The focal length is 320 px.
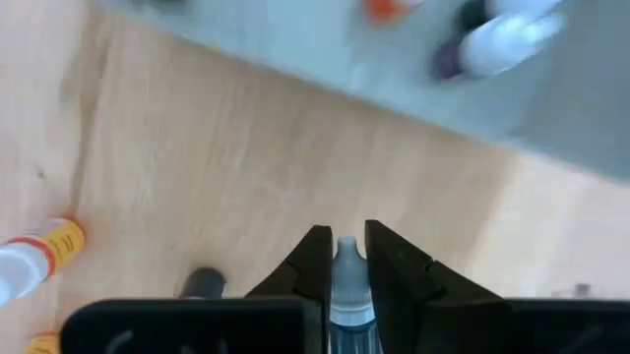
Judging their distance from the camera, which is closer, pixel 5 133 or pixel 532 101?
pixel 5 133

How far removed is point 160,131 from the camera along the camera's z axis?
5.18 inches

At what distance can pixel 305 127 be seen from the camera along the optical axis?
141 mm

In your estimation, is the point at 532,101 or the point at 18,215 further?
the point at 532,101

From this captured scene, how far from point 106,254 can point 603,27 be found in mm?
233

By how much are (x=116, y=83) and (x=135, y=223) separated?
5.9 cm

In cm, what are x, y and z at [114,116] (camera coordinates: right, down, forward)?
(-8.2, -2.5, 12.7)

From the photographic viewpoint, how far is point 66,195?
13.1 centimetres

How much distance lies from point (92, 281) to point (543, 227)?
0.766 feet

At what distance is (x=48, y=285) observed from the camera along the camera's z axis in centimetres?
13.8

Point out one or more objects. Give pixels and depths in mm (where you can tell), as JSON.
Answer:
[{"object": "small food coloring bottle", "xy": [346, 285]}, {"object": "grey tray", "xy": [551, 108], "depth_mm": 148}, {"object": "orange bottle", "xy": [40, 253], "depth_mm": 109}]

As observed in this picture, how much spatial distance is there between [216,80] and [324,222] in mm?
80

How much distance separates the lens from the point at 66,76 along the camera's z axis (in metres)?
0.12

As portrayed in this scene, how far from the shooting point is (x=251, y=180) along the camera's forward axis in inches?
5.61

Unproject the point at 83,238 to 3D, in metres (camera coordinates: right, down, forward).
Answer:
(-0.099, 0.025, 0.133)

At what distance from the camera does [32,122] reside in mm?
123

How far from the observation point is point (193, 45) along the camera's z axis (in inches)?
4.98
